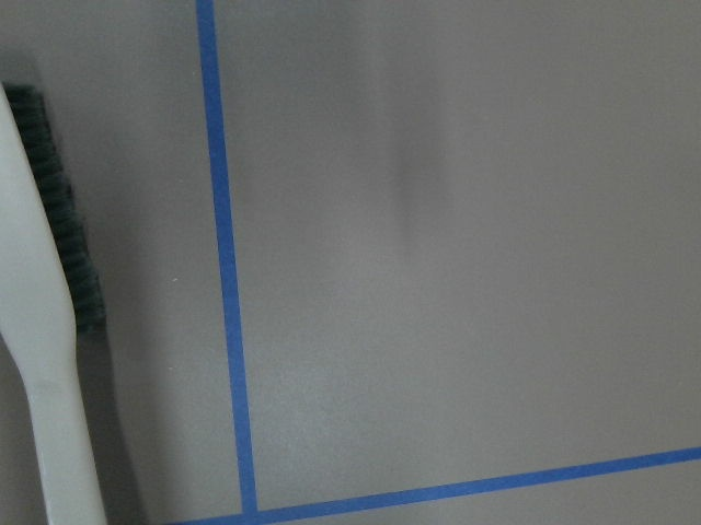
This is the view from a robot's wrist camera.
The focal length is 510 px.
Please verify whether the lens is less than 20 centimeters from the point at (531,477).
No
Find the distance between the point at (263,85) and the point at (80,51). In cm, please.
10.5 centimeters
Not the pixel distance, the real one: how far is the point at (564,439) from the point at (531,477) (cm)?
3.6 centimeters
